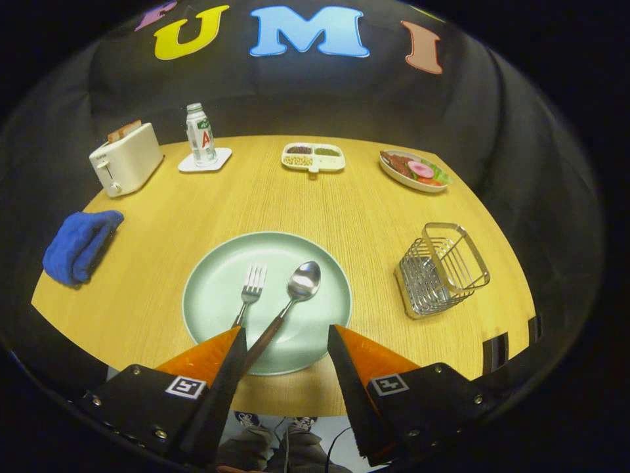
Q: Is the camera closer to the spot at pixel (266, 89) than to the spot at pixel (308, 270)? Return a boolean.
A: false
Q: what is distance of the spot at pixel (118, 247) to the camera
Measure in metres. Roughly is fine. Just the number.
A: 0.27
Q: distance from camera to the spot at pixel (144, 292) in metres? Roughly is fine. Just the number.
A: 0.22
Q: Estimate how far the spot at pixel (118, 247) lies from the spot at pixel (144, 292) in the physical scene. Measure in metres. Roughly is fine. Just the number.
A: 0.15
